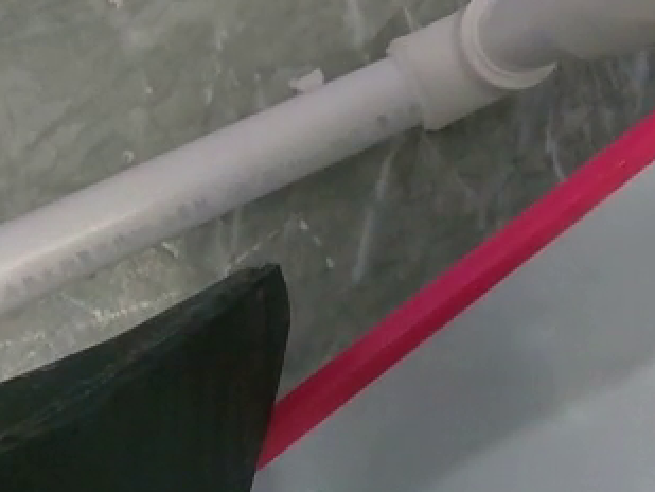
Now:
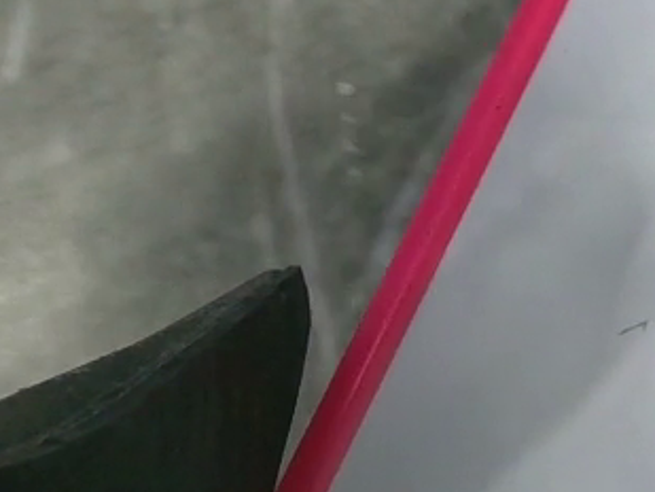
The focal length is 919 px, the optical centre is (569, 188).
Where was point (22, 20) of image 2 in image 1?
[368, 226]
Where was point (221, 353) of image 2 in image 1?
on the gripper
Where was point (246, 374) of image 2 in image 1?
on the gripper
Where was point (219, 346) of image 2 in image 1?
on the gripper
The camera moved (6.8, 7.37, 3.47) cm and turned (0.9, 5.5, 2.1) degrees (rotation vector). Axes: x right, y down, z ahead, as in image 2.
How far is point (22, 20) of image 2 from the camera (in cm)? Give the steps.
In image 1: (368, 226)
Lens distortion: too large to triangulate
Depth ≈ 28.0 cm
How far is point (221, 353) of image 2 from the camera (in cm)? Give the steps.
In image 1: it moves with the camera, so can't triangulate
Depth ≈ 11.2 cm
